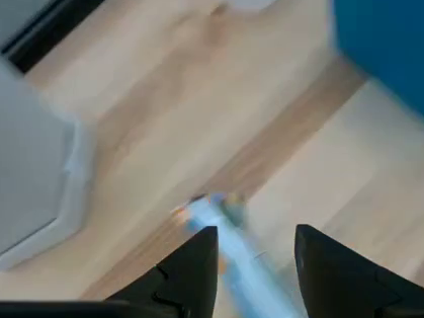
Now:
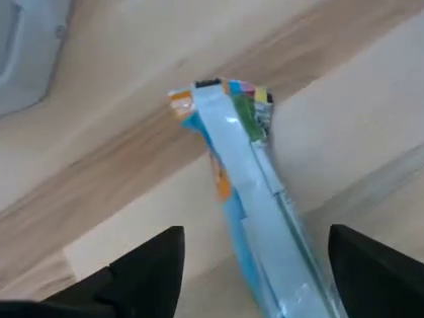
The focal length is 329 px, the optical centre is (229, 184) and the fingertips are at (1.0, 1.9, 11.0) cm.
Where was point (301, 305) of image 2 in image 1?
out of view
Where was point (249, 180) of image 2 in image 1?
[238, 253]
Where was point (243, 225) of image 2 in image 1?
[239, 285]
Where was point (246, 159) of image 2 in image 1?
[233, 240]
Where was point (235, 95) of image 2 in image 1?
[217, 202]
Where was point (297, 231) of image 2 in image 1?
[277, 279]
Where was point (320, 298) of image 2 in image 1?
out of view
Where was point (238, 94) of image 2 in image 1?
[218, 201]
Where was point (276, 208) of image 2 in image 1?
[260, 266]
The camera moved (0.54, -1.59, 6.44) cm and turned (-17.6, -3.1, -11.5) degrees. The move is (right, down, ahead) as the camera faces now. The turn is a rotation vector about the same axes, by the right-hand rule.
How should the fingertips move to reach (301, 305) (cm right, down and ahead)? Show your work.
Same point in image 1: out of view, so can't triangulate
Depth by eye ≈ 12.4 cm
Right of the camera = (x − centre x) × depth ÷ focal length = (301 − 229) × 12.4 ÷ 329 = 2.7 cm
Down from the camera = (y − centre y) × depth ÷ focal length = (305 − 184) × 12.4 ÷ 329 = 4.6 cm
Offset = (right, down, depth) − fingertips = (2.7, 4.6, 12.4) − (1.0, 1.9, 11.0) = (1.7, 2.7, 1.4) cm
Is that point where the fingertips would close? no
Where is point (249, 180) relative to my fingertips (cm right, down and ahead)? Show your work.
Same point in image 1: (238, 253)
Lens distortion: small
Without the rotation = (238, 253) rotated by (17.6, 3.1, 11.5) degrees = (252, 154)
Parallax in y = 154 − 180 = -26 px
Pixels from centre = 154 − 184 = -30 px
Depth = (focal length × move down − pixels from centre × move ahead) ÷ parallax = (329 × (-1.59) − (-30) × 6.44) ÷ (-26) = (-523.11 − (-193.2)) ÷ (-26) = -329.91 ÷ (-26) = 12.7 cm
Right of the camera = (x − centre x) × depth ÷ focal length = (249 − 229) × 12.7 ÷ 329 = 0.8 cm
Down from the camera = (y − centre y) × depth ÷ focal length = (180 − 184) × 12.7 ÷ 329 = -0.2 cm
Offset = (right, down, depth) − fingertips = (0.8, -0.2, 12.7) − (1.0, 1.9, 11.0) = (-0.2, -2.1, 1.7) cm
Is that point where the fingertips would close? no
